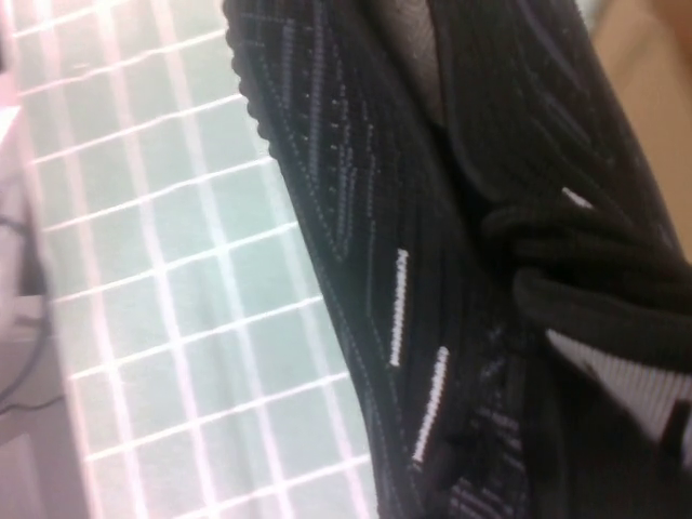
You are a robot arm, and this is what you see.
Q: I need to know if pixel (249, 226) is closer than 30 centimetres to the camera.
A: no
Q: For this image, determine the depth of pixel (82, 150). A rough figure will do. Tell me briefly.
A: That's 44 centimetres.
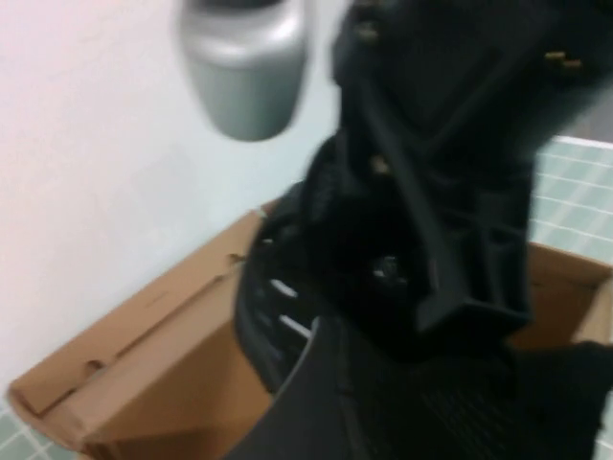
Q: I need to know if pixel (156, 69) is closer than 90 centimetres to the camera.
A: yes
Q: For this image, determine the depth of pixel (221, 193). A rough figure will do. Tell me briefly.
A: That's 73 centimetres.
